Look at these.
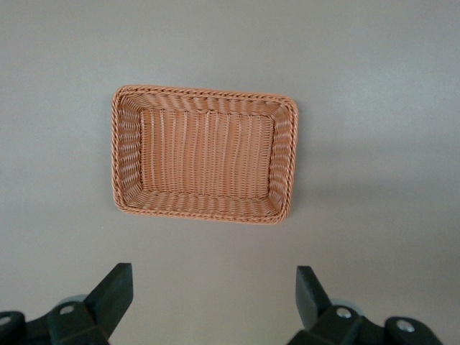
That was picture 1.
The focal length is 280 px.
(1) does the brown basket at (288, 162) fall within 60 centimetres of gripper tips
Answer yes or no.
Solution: Yes.
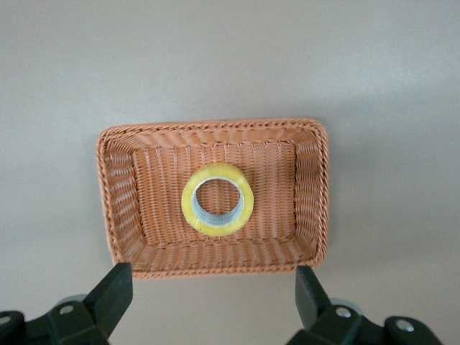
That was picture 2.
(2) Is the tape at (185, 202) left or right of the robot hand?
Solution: Left, as far as I can tell.
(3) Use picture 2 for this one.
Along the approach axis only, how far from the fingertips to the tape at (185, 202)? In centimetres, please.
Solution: Looks like 26.8 centimetres.
